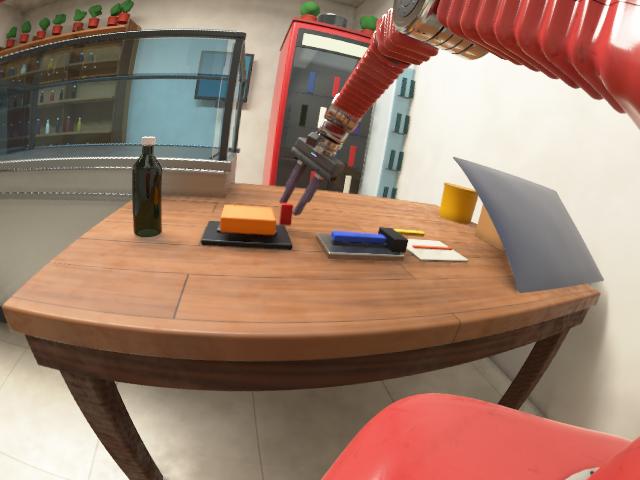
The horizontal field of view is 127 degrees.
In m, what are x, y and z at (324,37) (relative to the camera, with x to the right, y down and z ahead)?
(0.044, -1.991, 2.370)

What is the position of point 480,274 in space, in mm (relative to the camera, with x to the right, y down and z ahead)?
(409, 88, 657)

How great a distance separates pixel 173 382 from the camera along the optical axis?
36.2 centimetres

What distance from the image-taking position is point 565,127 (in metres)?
0.992

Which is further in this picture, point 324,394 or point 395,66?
point 324,394

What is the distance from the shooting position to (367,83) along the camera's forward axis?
0.450m

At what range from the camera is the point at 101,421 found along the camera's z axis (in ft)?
1.288

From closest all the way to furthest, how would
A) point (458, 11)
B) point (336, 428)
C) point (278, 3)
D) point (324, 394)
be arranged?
1. point (458, 11)
2. point (336, 428)
3. point (324, 394)
4. point (278, 3)

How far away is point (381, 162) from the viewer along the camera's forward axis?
2.579 m

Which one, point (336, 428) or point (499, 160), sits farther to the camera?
point (499, 160)

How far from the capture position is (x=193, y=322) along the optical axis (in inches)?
13.59

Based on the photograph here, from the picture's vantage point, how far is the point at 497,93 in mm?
1418

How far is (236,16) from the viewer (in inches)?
133.56

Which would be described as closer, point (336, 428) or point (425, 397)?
point (425, 397)

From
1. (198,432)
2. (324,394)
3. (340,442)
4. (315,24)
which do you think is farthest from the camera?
(315,24)

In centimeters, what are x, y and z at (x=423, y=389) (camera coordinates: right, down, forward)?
(49.5, 71.4, 119.8)

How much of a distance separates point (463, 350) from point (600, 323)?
992mm

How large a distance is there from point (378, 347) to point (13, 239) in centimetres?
153.4

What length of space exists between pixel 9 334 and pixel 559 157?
299.8cm

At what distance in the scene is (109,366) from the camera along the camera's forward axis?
328 mm

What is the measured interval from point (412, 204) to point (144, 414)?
158.2 centimetres

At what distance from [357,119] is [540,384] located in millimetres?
1515

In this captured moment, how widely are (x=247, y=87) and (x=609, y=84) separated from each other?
4.425 meters
